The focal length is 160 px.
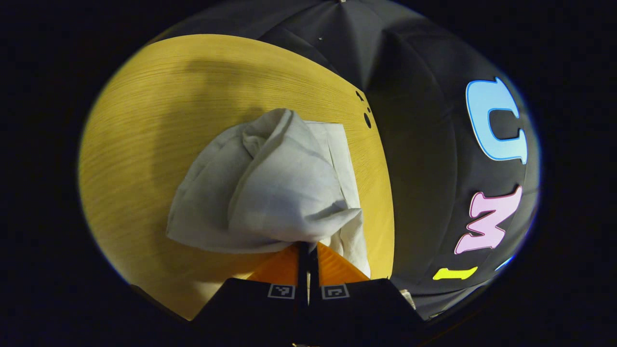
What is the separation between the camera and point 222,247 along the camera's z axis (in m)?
0.089

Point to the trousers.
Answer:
(270,188)

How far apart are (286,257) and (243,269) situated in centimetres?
4.0

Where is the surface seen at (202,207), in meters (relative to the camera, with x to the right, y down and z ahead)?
(-0.071, 0.024, 0.085)

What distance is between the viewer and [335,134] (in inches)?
8.99

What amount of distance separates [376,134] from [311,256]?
50.4 cm

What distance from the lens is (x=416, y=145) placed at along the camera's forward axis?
419 mm

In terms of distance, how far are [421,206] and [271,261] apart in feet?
1.819

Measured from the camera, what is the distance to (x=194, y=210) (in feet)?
0.265

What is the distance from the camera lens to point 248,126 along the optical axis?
0.369ft

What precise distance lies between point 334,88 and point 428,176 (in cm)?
43.3

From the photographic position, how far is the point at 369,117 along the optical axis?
1.513 feet

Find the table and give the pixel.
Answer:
(159, 125)

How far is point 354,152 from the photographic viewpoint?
279 millimetres

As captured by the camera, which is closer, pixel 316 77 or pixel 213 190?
pixel 213 190

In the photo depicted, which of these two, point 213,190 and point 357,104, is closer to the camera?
point 213,190

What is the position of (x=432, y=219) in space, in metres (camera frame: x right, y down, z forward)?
(0.446, 0.177, 0.398)

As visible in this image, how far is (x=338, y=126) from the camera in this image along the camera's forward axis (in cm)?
23.9

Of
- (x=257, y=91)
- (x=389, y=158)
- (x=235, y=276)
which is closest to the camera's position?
(x=235, y=276)
